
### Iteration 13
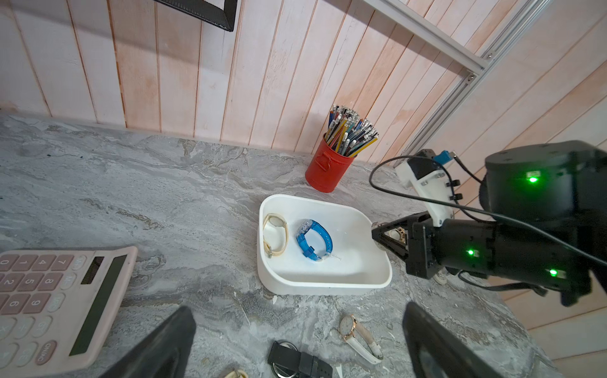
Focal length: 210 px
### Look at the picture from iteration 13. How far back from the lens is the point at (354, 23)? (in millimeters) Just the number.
485


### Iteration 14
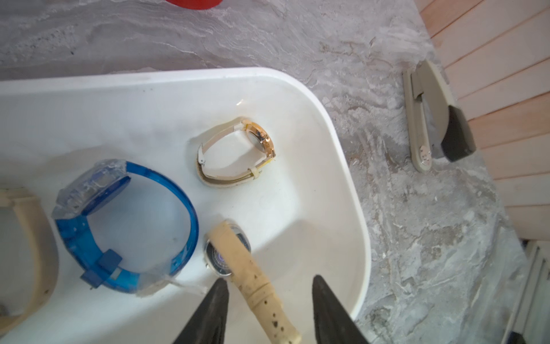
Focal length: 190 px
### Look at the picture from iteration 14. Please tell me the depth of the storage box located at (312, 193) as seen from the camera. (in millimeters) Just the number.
161


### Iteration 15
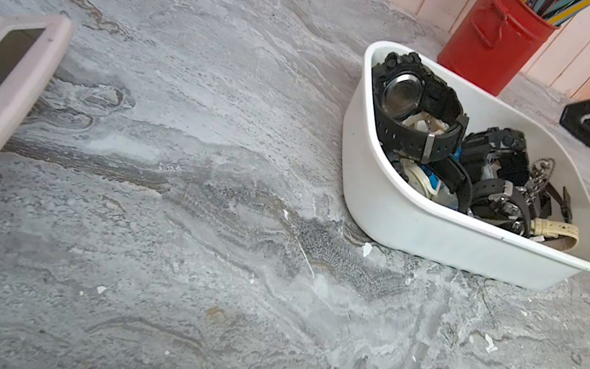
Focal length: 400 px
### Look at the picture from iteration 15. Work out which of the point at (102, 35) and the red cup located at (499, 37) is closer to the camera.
point at (102, 35)

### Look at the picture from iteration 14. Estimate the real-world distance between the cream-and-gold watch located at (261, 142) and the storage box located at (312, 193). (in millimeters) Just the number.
58

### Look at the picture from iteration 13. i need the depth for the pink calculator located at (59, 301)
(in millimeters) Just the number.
224

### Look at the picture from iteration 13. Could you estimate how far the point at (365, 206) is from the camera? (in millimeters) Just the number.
581

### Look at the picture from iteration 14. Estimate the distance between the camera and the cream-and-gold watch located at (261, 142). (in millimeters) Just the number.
161

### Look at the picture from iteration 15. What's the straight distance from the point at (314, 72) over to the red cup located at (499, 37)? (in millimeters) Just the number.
210

